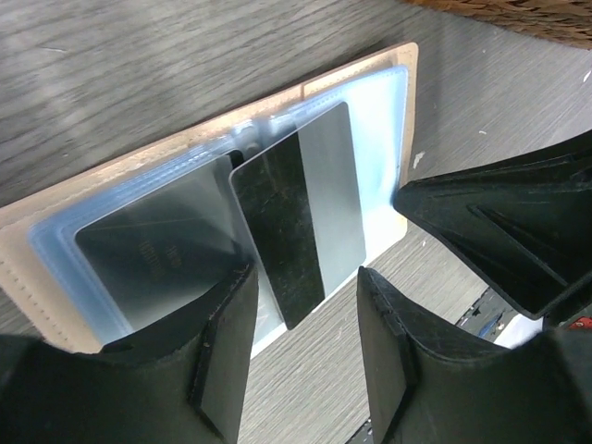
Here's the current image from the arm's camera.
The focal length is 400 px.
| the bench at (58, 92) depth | 97 mm |
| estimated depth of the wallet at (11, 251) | 102 mm |
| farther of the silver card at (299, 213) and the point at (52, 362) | The silver card at (299, 213) |
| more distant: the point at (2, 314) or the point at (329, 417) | The point at (329, 417) |
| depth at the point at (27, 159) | 99 mm |
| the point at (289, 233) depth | 153 mm |
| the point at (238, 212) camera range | 135 mm |
